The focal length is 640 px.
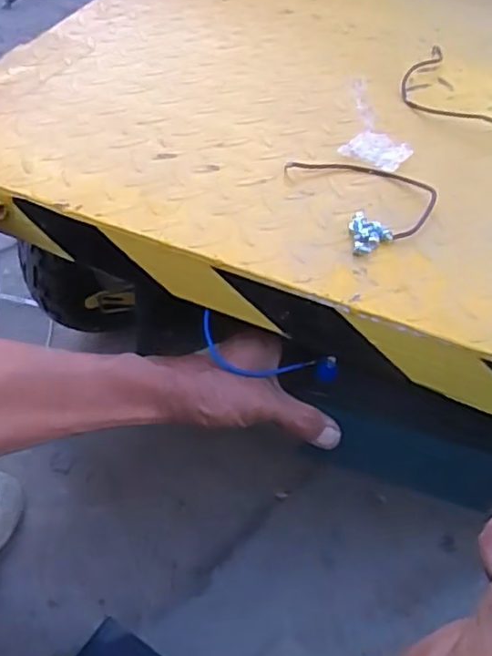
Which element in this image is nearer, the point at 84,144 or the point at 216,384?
the point at 216,384

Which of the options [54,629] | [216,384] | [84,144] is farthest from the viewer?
[54,629]

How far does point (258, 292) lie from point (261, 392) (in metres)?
0.07

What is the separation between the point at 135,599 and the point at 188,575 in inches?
2.43

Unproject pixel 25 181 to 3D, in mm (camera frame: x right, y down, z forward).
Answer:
(-169, -112, 479)

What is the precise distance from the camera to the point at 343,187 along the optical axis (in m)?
0.49

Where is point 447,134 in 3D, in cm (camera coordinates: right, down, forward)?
(17.1, -16.4, 53.7)

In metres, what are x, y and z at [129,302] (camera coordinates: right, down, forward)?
(-0.104, -0.023, 0.568)

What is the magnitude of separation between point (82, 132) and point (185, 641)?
0.52 metres

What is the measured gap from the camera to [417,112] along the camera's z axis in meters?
0.56

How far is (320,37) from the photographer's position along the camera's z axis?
653mm

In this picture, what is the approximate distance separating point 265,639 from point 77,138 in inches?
20.66

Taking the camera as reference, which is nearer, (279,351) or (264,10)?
(279,351)

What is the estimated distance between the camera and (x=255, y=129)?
0.54 metres

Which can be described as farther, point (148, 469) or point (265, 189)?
point (148, 469)

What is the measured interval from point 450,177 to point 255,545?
1.508ft

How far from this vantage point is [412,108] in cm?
56.4

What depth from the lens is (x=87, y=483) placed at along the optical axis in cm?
80.2

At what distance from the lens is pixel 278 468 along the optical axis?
81.4 centimetres

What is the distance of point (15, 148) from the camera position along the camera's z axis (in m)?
0.51

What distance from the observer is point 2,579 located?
715 millimetres

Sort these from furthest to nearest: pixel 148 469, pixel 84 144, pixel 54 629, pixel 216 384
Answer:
1. pixel 148 469
2. pixel 54 629
3. pixel 84 144
4. pixel 216 384
